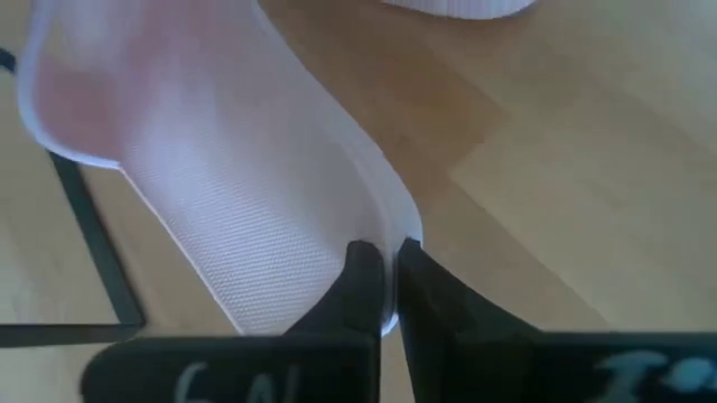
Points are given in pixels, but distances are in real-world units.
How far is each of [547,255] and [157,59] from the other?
6.95 inches

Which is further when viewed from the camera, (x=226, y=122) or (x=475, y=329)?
(x=226, y=122)

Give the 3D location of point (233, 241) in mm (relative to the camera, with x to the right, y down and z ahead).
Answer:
(-40, 14, 118)

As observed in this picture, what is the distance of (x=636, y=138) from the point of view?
17.4 cm

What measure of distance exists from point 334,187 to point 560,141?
0.421 ft

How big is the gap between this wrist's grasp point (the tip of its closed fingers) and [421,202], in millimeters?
70

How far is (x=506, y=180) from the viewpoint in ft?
0.568

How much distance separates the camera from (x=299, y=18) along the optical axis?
22.9 cm

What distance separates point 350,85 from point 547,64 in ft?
0.351

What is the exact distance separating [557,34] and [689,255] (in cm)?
13.0

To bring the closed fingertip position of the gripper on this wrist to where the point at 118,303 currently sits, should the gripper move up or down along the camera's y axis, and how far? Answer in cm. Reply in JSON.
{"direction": "down", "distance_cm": 3.1}

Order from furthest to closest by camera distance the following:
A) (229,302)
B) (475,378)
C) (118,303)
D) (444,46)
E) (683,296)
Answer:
(444,46)
(118,303)
(683,296)
(229,302)
(475,378)

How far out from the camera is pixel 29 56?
0.398ft

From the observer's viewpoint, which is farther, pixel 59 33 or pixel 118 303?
pixel 118 303

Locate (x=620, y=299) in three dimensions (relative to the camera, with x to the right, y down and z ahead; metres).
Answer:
(0.107, 0.041, 0.148)

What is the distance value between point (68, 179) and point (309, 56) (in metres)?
0.152

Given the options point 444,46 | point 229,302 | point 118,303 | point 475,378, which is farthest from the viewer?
point 444,46

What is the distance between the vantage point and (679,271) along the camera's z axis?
5.88 inches

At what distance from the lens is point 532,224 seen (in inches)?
6.45

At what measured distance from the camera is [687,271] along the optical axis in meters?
0.149

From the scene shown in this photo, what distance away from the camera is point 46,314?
0.174 m

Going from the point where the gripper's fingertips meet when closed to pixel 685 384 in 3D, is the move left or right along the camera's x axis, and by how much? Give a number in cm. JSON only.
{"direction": "right", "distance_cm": 2.3}

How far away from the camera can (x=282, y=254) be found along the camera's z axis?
114 mm

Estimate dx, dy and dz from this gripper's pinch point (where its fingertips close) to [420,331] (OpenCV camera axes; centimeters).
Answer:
(0.4, 1.2, -2.7)

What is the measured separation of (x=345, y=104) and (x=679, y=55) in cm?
17.6

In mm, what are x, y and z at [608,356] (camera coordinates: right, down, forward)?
(25, 16, 36)
